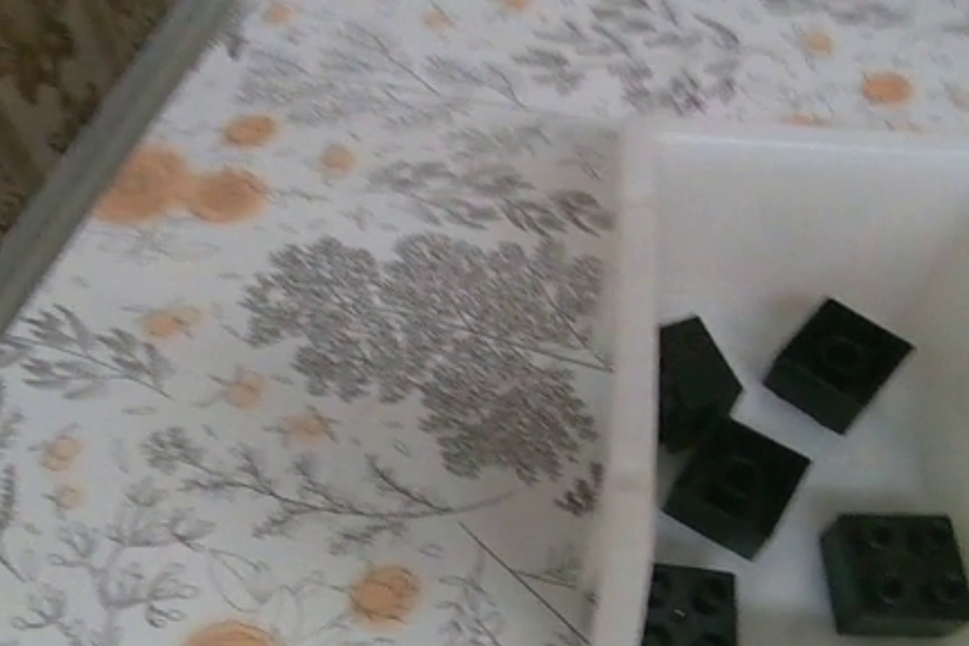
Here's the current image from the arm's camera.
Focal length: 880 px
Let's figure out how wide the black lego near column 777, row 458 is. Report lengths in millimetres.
About 30 mm
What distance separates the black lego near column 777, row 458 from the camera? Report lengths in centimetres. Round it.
About 27 cm
